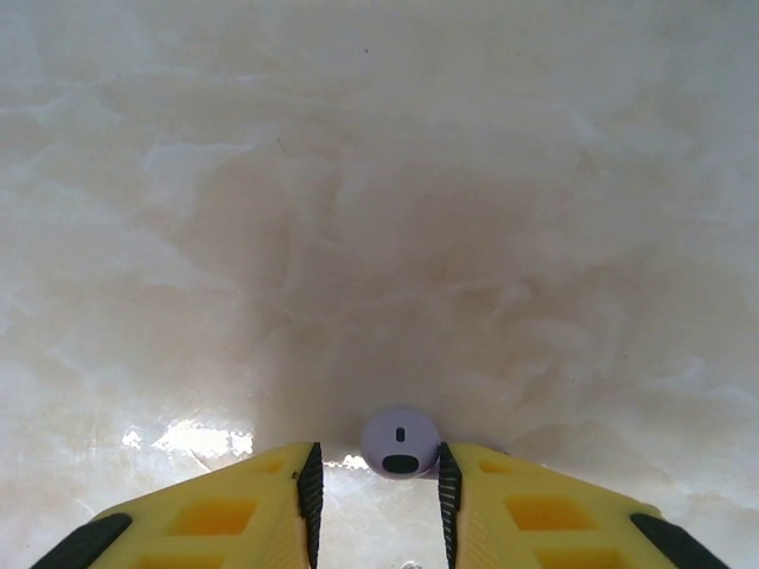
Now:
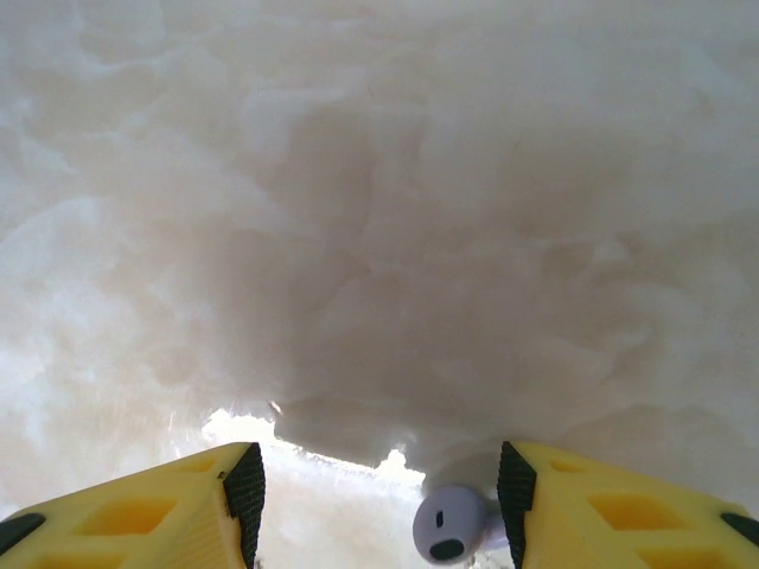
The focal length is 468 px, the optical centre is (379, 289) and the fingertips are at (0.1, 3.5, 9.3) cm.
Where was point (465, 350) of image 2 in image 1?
[388, 388]
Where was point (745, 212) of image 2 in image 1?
[623, 256]
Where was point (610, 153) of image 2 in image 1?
[510, 203]
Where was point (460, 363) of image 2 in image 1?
[385, 400]
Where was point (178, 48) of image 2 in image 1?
[63, 97]
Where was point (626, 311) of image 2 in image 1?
[531, 344]
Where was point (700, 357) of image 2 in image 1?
[594, 380]
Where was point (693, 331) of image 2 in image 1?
[587, 358]
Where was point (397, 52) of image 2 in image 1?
[306, 106]
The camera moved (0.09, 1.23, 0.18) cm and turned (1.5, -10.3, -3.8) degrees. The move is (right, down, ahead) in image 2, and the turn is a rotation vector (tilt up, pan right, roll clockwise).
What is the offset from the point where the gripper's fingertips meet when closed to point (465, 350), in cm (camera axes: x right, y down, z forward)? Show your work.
In image 1: (388, 388)
Lens distortion: small
With the camera's turn undone = (388, 388) rotated by (-1.5, 10.3, 3.8) degrees = (466, 406)
Parallax in y = 406 − 350 = 56 px
Pixels from centre = 406 − 289 = 117 px
Depth = (focal length × move down − pixels from centre × move ahead) ÷ parallax = (468 × 1.23 − 117 × 0.18) ÷ 56 = (575.64 − 21.06) ÷ 56 = 554.58 ÷ 56 = 9.9 cm
Right of the camera = (x − centre x) × depth ÷ focal length = (465 − 379) × 9.9 ÷ 468 = 1.8 cm
Down from the camera = (y − centre y) × depth ÷ focal length = (350 − 289) × 9.9 ÷ 468 = 1.3 cm
Offset = (right, down, depth) − fingertips = (1.8, 1.3, 9.9) − (0.1, 3.5, 9.3) = (1.7, -2.2, 0.6) cm
Between the fingers? maybe
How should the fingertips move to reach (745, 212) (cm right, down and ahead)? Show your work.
In image 1: (623, 256)
Lens distortion: small
With the camera's turn undone = (623, 256) rotated by (-1.5, 10.3, 3.8) degrees = (744, 286)
Parallax in y = 286 − 212 = 74 px
Pixels from centre = 286 − 289 = -3 px
Depth = (focal length × move down − pixels from centre × move ahead) ÷ parallax = (468 × 1.23 − (-3) × 0.18) ÷ 74 = (575.64 − (-0.54)) ÷ 74 = 576.18 ÷ 74 = 7.8 cm
Right of the camera = (x − centre x) × depth ÷ focal length = (745 − 379) × 7.8 ÷ 468 = 6.1 cm
Down from the camera = (y − centre y) × depth ÷ focal length = (212 − 289) × 7.8 ÷ 468 = -1.3 cm
Offset = (right, down, depth) − fingertips = (6.1, -1.3, 7.8) − (0.1, 3.5, 9.3) = (6.0, -4.8, -1.5) cm
Between the fingers? no
